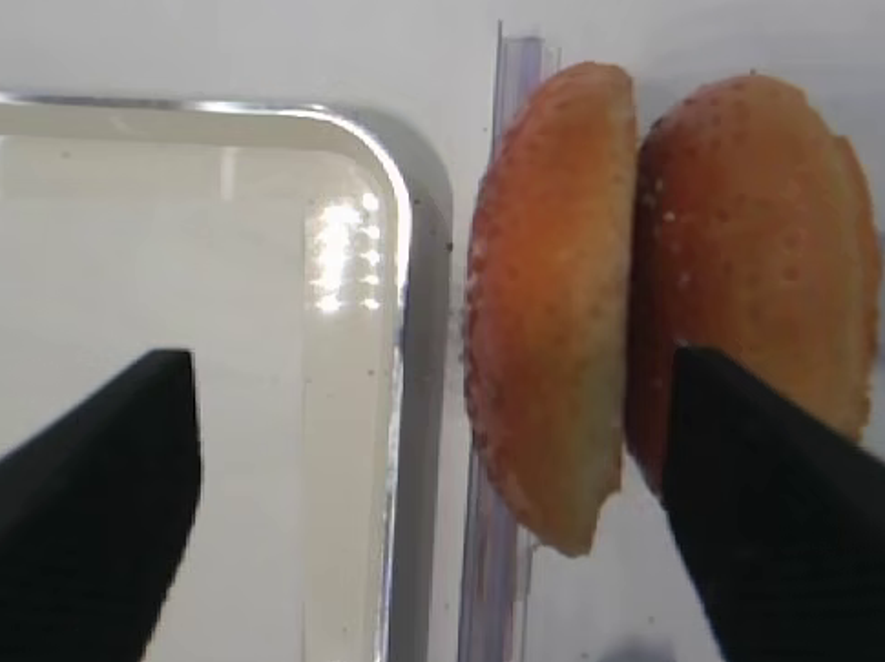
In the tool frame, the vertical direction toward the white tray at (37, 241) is down.
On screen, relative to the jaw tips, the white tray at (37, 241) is higher.
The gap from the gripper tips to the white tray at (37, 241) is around 18.0 centimetres.
